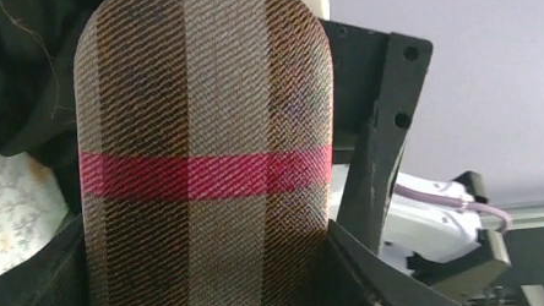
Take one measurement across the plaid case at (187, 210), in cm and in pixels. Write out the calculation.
Physical size ≈ 5.7 cm
Edge pixels: (83, 210), (326, 210)
Apparent size = 326 - 83 = 243 px
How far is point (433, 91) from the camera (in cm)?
73.3
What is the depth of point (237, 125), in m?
0.114
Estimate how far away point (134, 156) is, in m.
0.114
